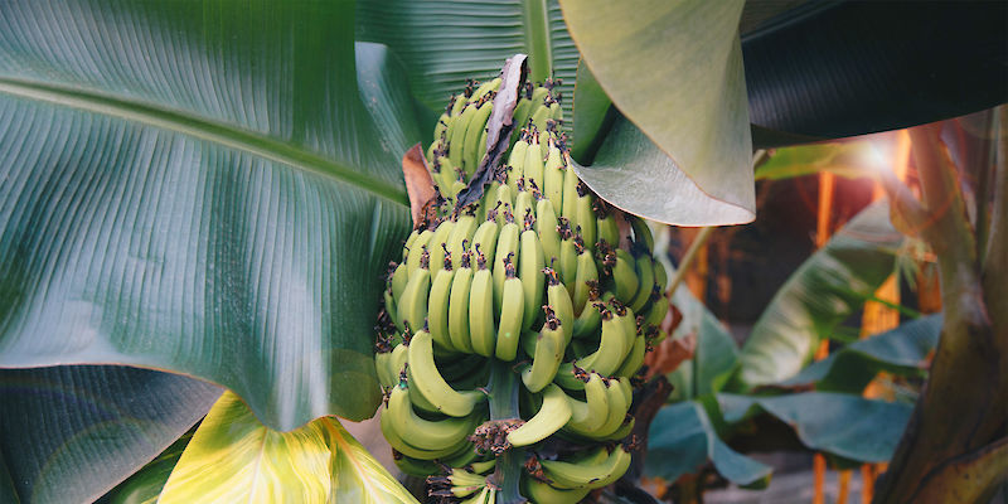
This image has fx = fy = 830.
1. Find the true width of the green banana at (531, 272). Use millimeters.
About 29 millimeters across.
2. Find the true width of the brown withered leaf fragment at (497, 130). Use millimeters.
About 35 millimeters across.
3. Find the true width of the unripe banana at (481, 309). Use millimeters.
About 30 millimeters across.
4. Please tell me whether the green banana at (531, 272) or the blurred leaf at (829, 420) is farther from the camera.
The blurred leaf is the more distant one.
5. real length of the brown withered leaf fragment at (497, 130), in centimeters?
I'd guess 23.4 centimeters.
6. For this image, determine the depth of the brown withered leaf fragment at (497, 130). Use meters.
Roughly 1.118 meters.
